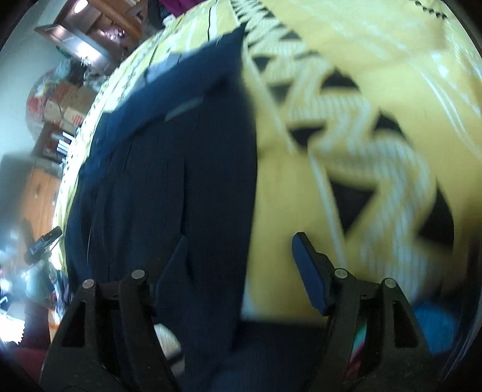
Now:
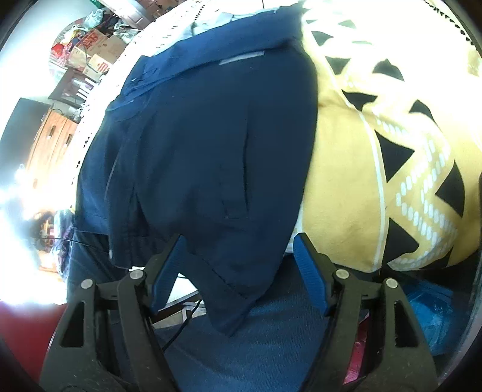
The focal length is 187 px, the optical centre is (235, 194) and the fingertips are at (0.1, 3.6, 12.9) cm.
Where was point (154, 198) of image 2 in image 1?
[124, 267]
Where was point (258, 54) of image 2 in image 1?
[198, 100]
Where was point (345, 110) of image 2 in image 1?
[290, 151]
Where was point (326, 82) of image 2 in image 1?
[268, 118]
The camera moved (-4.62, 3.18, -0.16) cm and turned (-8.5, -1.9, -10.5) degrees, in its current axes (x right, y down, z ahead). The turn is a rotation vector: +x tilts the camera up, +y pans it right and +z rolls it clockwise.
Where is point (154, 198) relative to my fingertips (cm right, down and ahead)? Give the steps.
Match in image 1: (124, 267)
Lens distortion: too large to triangulate
Estimated depth ≈ 19.7 cm
Right of the camera ≈ -9.2 cm
Down from the camera ≈ 0.5 cm
Offset = (right, down, depth) - fingertips = (-9.2, 0.5, 19.7) - (0.1, 3.6, 12.9) = (-9.3, -3.1, 6.8) cm
Between the fingers? no
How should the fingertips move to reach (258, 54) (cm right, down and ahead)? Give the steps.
Match in image 1: (198, 100)
Lens distortion: too large to triangulate
Estimated depth ≈ 19.1 cm
Right of the camera ≈ 2.9 cm
Down from the camera ≈ -18.0 cm
Offset = (right, down, depth) - fingertips = (2.9, -18.0, 19.1) - (0.1, 3.6, 12.9) = (2.8, -21.6, 6.2) cm
Between the fingers? no
